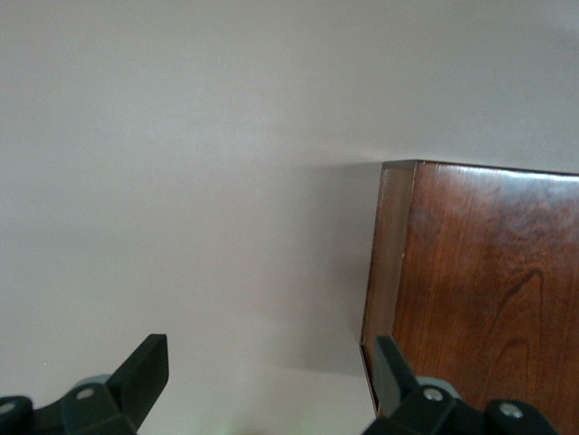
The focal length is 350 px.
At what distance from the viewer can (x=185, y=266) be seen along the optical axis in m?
0.665

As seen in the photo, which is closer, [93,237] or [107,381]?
[107,381]

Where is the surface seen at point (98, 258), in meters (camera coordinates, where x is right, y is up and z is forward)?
(-0.376, -0.072, 0.675)

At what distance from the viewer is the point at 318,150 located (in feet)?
2.017

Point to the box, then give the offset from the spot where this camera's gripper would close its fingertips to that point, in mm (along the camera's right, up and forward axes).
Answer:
(488, 290), offset (244, -20, 252)

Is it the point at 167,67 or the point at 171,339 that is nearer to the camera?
the point at 167,67

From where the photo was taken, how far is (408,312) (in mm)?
427

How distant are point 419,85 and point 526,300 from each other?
0.371m

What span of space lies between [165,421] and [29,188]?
1.754ft

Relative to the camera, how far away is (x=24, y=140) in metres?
0.650

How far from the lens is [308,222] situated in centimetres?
63.4

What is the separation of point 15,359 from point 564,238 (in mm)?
978

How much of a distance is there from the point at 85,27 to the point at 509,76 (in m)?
0.732

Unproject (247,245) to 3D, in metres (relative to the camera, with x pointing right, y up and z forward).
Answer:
(-0.083, -0.044, 0.649)

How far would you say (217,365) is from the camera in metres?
0.690

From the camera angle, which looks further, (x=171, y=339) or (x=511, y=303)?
(x=171, y=339)

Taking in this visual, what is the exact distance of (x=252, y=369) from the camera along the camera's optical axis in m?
0.685

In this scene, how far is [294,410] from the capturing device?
0.692 metres
